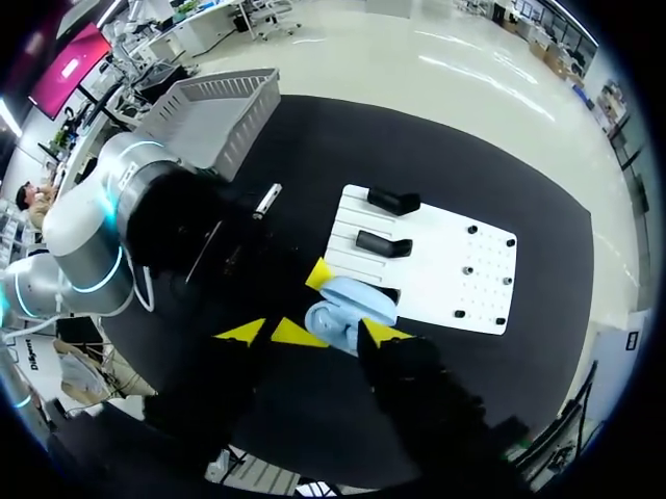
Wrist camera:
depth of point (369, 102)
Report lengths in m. 0.368 meters
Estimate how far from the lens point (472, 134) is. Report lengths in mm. 316 millimeters
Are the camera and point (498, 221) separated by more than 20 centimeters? yes
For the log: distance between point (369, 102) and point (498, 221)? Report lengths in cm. 32.8 centimeters
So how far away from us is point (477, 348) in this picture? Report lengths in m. 0.230 meters
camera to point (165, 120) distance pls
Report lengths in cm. 39.6 centimeters
